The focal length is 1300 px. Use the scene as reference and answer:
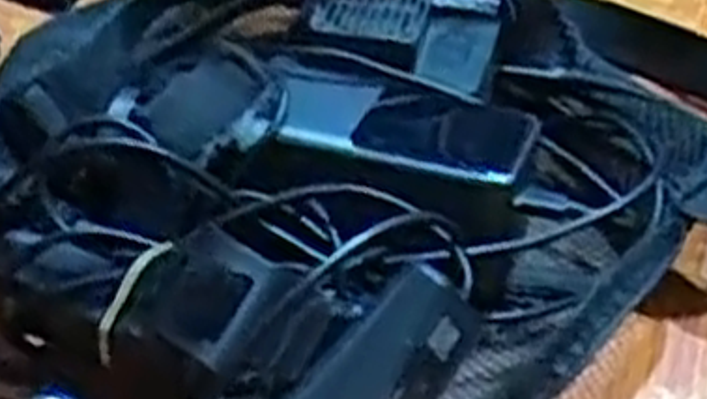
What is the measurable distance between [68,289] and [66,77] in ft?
0.261

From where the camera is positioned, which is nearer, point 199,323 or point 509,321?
point 199,323

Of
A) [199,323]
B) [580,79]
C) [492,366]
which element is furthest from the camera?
[580,79]

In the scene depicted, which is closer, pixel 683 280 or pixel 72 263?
pixel 72 263

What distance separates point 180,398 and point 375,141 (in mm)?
103

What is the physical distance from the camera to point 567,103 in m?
0.496

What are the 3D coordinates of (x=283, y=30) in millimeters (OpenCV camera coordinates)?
(-25, -60, 469)

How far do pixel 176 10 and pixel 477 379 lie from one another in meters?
0.180

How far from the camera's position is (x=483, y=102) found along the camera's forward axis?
1.495 ft

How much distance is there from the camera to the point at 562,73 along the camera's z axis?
0.503 m

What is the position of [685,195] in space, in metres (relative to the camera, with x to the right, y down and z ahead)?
(0.112, -0.001, 0.434)

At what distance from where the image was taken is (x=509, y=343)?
1.399 feet

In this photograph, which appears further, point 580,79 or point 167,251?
point 580,79

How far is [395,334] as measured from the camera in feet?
1.181

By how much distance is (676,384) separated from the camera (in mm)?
413

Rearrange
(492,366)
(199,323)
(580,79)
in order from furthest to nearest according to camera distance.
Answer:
(580,79)
(492,366)
(199,323)

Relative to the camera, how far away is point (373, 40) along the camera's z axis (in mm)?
469

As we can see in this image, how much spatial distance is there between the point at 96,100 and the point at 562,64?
0.182 m

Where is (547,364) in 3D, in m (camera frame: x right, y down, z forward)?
(0.056, 0.048, 0.375)

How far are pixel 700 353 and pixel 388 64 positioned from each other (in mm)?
147

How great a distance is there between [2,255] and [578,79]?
22.9 cm

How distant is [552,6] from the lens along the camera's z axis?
516 mm

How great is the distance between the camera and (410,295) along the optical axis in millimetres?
360
